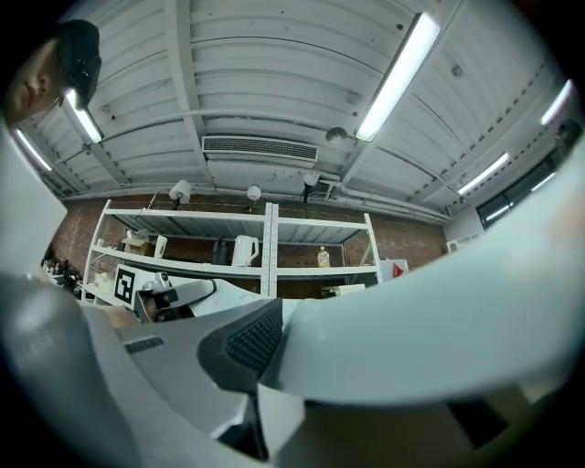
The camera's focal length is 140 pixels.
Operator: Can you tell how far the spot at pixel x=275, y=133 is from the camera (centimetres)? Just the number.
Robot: 138.5
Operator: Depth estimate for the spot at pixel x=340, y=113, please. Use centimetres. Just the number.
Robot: 113.7
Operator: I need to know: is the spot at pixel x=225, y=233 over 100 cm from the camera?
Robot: Yes.
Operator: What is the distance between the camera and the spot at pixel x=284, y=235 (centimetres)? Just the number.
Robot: 149.6
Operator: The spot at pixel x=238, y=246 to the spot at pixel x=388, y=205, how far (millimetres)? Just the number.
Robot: 2349
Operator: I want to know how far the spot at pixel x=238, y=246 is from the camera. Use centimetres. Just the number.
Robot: 103.3
